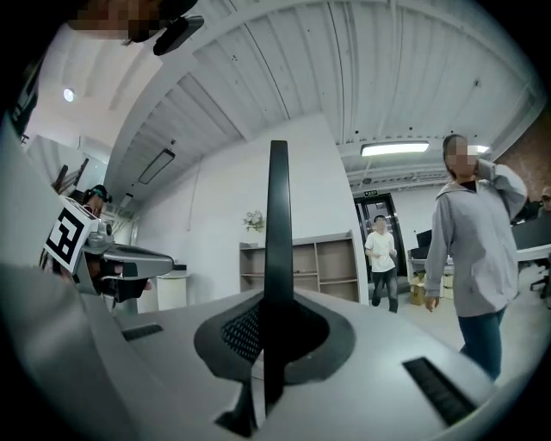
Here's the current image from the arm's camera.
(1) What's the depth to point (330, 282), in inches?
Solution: Point (330, 282) sits about 40.7 in away.
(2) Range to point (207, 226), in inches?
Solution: 68.5 in.
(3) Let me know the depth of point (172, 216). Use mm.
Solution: Depth: 2218 mm.
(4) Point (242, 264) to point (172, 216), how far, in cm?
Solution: 203.3 cm
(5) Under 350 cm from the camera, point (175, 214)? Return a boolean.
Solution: true
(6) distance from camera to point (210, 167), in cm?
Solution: Maybe 208.8 cm.
